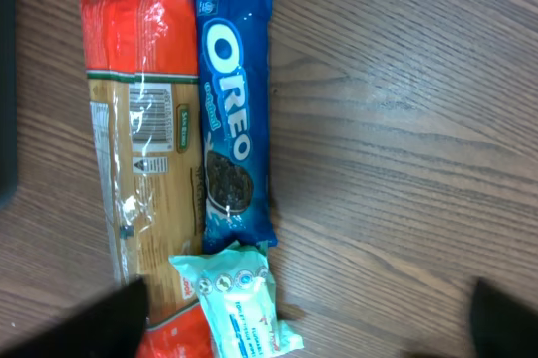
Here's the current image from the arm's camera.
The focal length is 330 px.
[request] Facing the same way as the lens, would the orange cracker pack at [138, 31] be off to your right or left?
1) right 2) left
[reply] 2
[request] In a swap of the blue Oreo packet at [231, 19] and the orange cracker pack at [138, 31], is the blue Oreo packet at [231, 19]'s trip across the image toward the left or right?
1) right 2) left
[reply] 2
